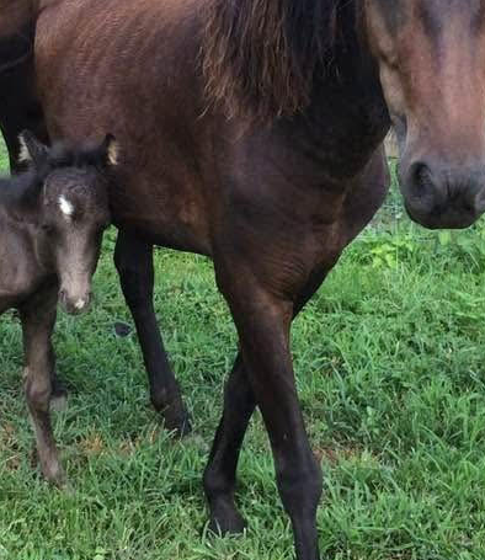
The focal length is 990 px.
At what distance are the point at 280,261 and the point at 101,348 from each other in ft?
5.63

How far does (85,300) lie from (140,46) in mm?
863

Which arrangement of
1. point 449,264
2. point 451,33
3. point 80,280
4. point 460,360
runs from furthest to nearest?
1. point 449,264
2. point 460,360
3. point 80,280
4. point 451,33

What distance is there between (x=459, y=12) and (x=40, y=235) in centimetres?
152

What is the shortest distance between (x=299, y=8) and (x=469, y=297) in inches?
86.4

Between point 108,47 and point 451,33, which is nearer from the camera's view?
point 451,33

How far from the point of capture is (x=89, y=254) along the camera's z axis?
287cm

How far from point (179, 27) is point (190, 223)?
60cm

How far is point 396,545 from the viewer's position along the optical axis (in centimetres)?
310

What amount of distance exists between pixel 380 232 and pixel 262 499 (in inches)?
74.8

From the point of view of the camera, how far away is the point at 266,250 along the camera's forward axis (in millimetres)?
2633

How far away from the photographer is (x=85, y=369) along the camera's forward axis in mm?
4043

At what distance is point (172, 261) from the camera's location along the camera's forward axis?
481 cm

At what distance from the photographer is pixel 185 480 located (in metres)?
3.36

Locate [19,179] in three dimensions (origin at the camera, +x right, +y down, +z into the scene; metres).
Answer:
(-0.71, -0.32, 3.10)

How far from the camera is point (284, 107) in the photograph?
2.49 m

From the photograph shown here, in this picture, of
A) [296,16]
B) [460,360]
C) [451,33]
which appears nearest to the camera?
[451,33]

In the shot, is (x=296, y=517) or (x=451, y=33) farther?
(x=296, y=517)

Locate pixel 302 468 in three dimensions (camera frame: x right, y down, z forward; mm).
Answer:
(157, 501, 2729)

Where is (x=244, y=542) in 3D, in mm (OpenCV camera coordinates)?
(2, 779, 3049)

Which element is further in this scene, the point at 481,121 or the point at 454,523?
the point at 454,523

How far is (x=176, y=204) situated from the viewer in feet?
10.0

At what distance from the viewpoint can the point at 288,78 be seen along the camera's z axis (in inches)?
96.4
